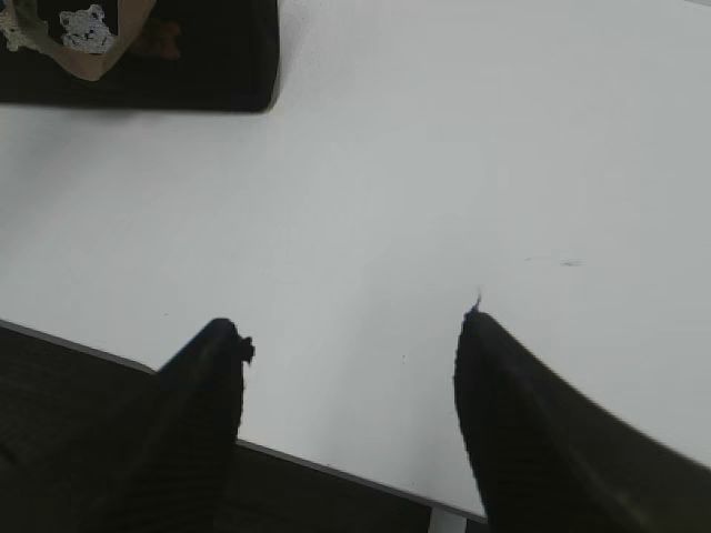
1. 7.7 inches — is point (x=304, y=344) closer than that to the camera? Write 1 for yes and 0 for no.
0
2. Estimate the camera's range to the white table @ (x=444, y=146).
17.4 inches.
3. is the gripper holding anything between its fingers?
no, there's nothing between the fingers.
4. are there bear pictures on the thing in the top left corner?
yes, there are little bears on it.
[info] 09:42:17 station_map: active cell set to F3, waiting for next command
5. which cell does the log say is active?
cell F3
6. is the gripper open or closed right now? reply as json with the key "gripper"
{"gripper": "open"}
